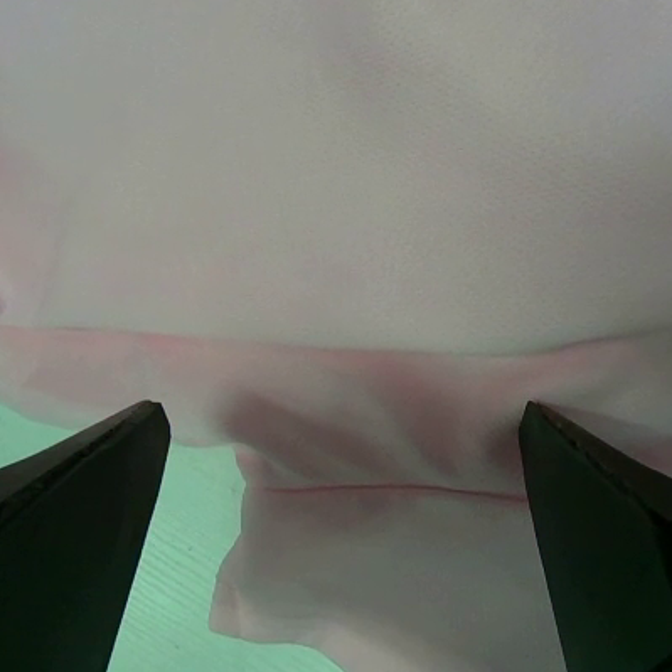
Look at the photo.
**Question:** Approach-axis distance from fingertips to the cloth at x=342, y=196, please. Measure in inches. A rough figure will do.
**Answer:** 2

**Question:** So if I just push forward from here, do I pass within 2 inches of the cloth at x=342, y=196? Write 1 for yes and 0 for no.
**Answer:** 1

